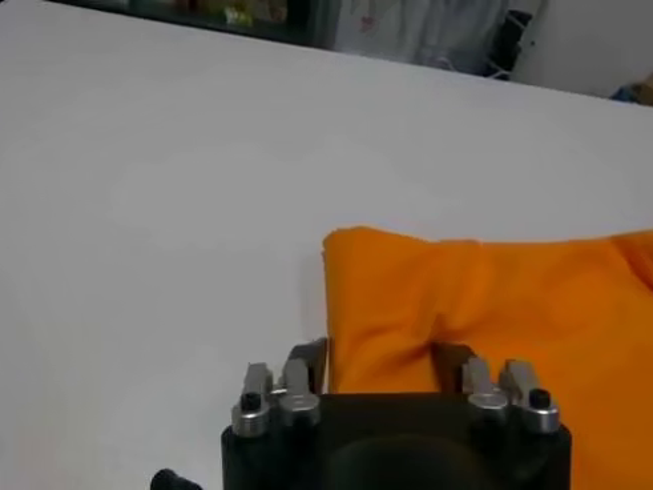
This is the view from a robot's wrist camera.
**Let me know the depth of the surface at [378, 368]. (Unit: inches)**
Looks like 9.4 in.

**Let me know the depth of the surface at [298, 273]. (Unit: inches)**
Looks like 10.7 in.

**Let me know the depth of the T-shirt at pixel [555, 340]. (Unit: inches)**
Looks like 10.4 in.

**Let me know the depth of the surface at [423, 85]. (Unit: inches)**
Looks like 21.2 in.

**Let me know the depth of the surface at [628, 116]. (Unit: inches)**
Looks like 24.2 in.

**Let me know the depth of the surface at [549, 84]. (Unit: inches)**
Looks like 78.9 in.

